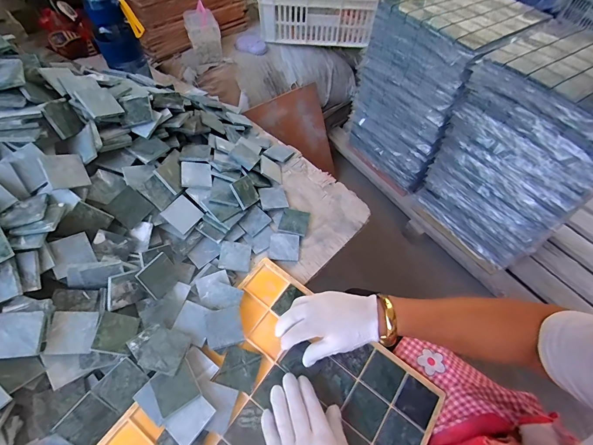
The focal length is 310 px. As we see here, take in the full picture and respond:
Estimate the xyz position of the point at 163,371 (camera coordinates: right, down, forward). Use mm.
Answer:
(-168, 187, 390)

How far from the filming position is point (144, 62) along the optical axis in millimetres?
727

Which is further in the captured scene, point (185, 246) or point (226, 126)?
point (226, 126)

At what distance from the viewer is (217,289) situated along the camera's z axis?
0.453 meters

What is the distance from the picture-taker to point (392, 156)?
1.109 meters

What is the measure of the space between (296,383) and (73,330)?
29.0 cm

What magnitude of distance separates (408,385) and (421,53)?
812mm

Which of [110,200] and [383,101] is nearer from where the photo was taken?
[110,200]

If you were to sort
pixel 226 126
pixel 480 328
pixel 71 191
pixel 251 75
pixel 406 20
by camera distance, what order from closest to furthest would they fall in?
pixel 480 328
pixel 71 191
pixel 226 126
pixel 406 20
pixel 251 75

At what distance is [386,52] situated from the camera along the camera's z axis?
903 millimetres

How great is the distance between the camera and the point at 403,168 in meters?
1.096

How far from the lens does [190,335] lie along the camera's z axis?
42.1 cm

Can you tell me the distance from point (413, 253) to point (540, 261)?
1.293 ft

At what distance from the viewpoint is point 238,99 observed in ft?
3.035

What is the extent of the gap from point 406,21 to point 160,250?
834 millimetres

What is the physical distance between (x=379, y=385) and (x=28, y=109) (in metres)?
0.600

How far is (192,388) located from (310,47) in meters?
1.060

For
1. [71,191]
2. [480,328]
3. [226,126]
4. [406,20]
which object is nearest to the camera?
[480,328]

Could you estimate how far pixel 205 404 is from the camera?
1.241 ft

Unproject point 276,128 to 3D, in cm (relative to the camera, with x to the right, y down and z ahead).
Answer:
(-6.5, -30.2, 99.5)

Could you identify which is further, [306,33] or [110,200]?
[306,33]

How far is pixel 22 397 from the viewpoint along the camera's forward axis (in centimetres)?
37.8

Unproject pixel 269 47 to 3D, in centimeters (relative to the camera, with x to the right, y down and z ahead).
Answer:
(-8.8, -57.4, 101.6)
